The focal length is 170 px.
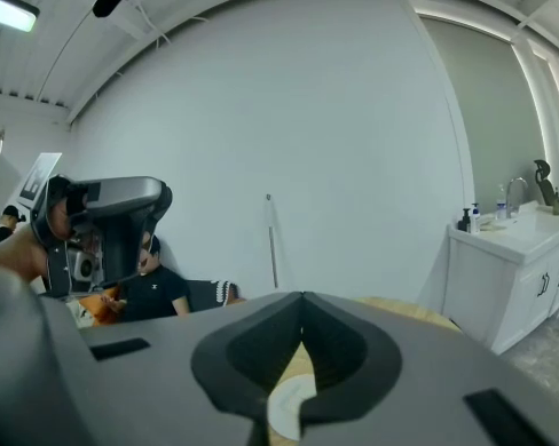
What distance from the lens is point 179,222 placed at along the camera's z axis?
1088 millimetres

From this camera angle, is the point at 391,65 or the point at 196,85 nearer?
the point at 391,65

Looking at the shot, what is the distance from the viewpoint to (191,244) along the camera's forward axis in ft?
3.564

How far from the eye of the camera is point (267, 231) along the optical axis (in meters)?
0.939

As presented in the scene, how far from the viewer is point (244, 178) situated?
925mm

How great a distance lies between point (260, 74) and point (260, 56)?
0.144m

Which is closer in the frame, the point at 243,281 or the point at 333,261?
the point at 333,261

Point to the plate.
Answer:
(285,407)

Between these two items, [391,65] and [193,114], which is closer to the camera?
[391,65]

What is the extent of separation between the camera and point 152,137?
1.064 meters

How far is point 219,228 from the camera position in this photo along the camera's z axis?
101.3cm

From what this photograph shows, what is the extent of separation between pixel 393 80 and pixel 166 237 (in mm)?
1709

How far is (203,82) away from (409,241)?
156.8cm

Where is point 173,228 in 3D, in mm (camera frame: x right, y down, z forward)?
(-715, 41, 1110)

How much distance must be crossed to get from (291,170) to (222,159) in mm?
405

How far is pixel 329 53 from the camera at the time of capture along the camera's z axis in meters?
0.686

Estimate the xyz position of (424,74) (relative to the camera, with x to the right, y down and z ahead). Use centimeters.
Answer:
(78.3, -84.0, 56.2)

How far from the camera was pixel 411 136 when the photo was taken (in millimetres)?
661
